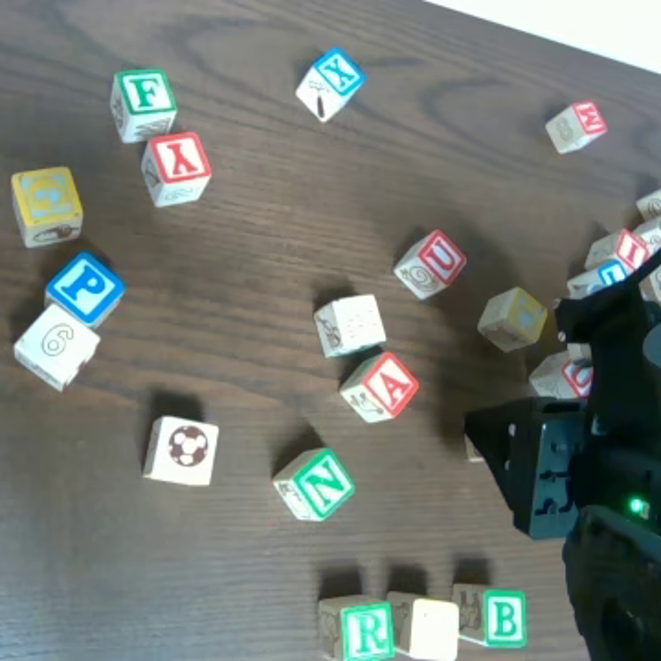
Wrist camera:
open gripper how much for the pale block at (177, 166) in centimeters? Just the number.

3.8

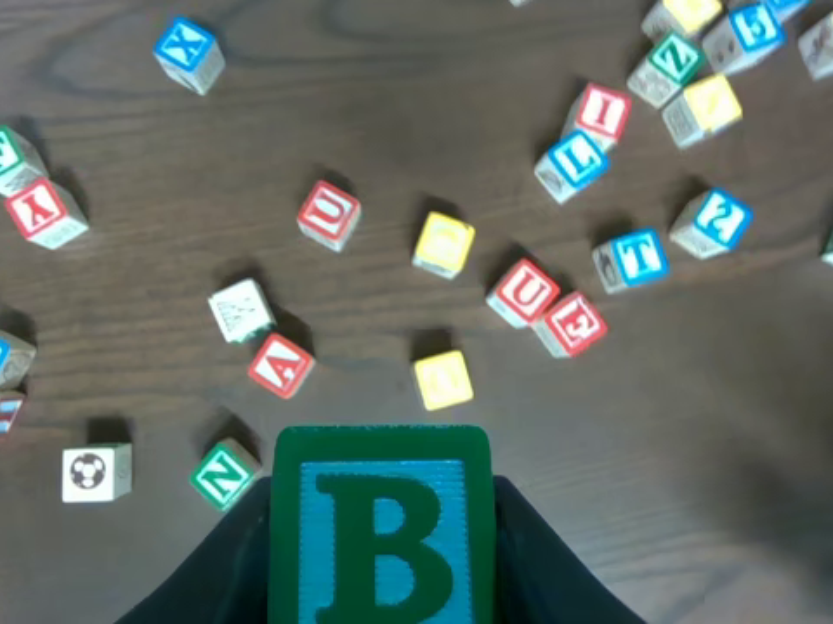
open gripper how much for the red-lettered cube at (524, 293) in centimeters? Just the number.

3.6

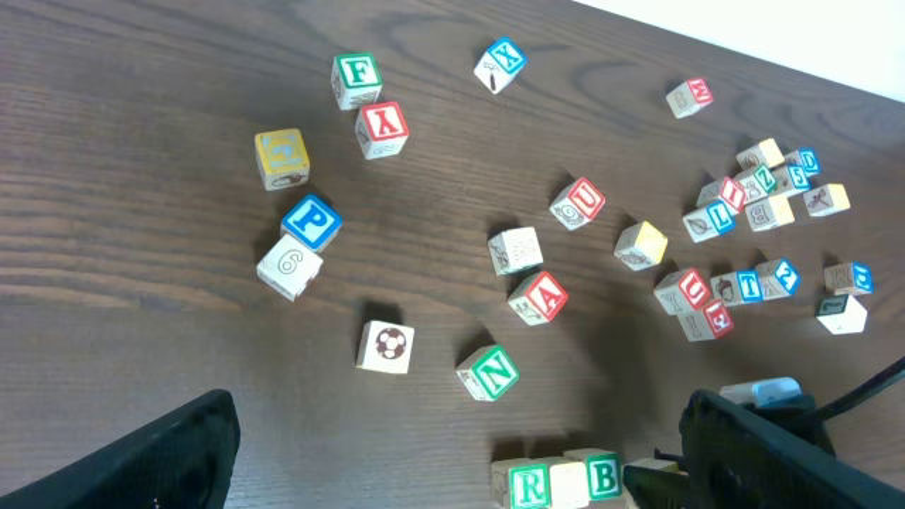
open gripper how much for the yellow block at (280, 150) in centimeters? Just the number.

3.0

